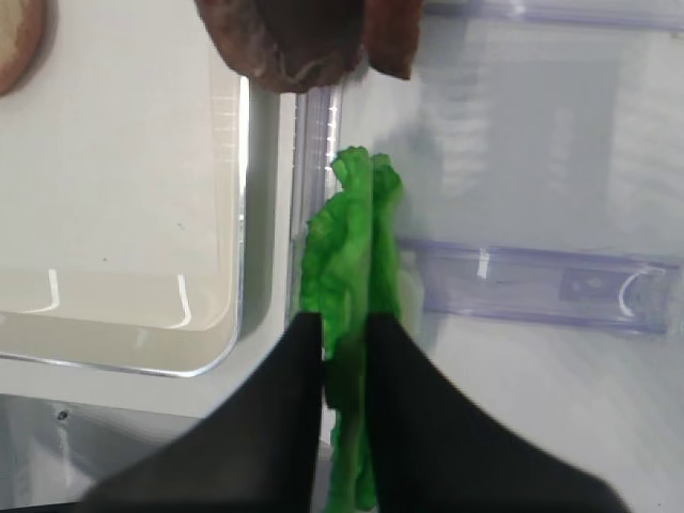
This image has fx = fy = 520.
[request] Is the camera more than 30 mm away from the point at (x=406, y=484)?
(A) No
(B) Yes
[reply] B
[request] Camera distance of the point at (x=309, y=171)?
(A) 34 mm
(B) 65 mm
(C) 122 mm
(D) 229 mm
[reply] D
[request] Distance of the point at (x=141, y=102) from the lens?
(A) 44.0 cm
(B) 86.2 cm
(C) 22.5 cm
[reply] C
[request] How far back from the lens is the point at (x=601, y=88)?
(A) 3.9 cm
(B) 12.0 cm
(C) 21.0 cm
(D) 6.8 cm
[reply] C
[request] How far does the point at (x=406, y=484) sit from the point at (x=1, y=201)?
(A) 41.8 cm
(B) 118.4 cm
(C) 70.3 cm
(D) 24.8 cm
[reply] D
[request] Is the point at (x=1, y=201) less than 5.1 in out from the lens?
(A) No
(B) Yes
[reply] A
